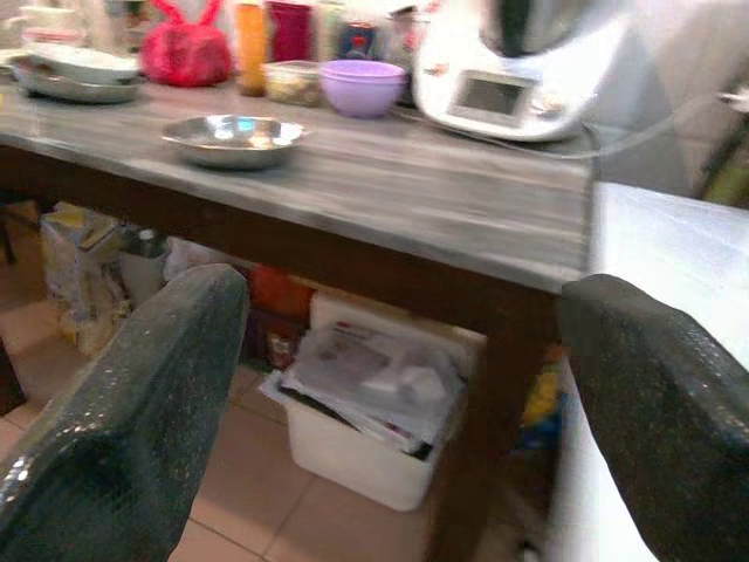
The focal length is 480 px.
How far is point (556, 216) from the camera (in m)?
0.49
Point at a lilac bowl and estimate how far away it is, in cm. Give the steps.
Pixel: (363, 88)
Edges: (322, 88), (403, 88)
Size in the image = 403 - 322 = 81 px
Physical size ≈ 13.8 cm
Distance = focal length × physical size / size in the image = 480 × 13.8 / 81 = 81.8 cm
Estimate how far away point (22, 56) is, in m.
0.72
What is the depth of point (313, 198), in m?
0.47
